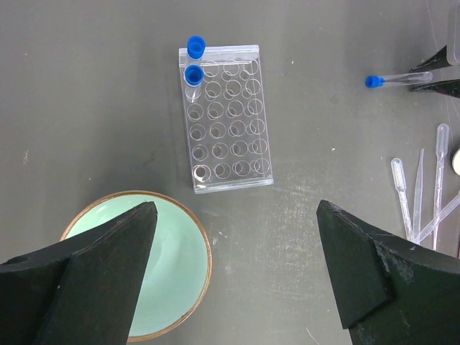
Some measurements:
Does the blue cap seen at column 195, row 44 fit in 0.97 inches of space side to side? Yes.
